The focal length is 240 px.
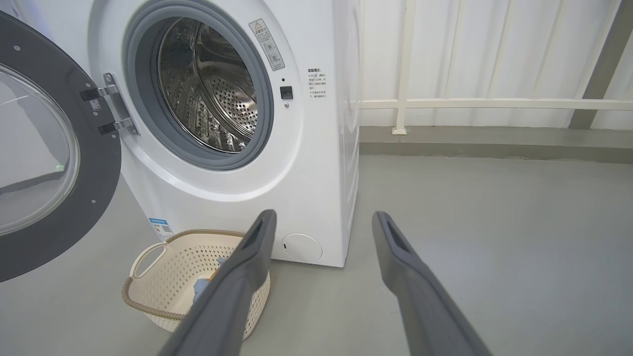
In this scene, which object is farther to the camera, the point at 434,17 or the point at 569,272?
the point at 434,17

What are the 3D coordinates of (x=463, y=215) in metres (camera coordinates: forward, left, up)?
(0.780, -0.476, -0.123)

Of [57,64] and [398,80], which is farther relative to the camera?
[398,80]

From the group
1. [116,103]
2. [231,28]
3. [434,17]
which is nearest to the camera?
[231,28]

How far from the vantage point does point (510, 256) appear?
2.053 feet

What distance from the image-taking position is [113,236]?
0.86 metres

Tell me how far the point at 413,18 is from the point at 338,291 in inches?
42.99

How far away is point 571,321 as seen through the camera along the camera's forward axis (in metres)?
0.47

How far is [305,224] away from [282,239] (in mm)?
88

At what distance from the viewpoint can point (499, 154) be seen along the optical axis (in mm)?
1075

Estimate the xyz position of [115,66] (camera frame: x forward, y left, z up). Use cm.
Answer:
(48.5, 40.7, 22.8)

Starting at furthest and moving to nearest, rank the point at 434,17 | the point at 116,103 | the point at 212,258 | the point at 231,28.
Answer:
the point at 434,17 > the point at 212,258 > the point at 116,103 > the point at 231,28

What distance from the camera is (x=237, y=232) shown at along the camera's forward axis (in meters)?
0.60

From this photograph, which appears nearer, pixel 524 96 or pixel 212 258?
pixel 212 258

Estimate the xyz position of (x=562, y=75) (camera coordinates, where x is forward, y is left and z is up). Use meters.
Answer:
(0.983, -1.049, 0.431)

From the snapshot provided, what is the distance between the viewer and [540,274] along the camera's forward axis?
0.57m

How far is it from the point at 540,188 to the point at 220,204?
108.7cm

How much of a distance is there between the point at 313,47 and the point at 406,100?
910 mm

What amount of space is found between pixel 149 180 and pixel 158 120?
0.17 meters

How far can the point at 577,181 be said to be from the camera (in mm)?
873

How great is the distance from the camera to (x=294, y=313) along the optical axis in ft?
1.80

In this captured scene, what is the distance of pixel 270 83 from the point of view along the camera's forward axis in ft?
1.43

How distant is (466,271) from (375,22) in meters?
1.03
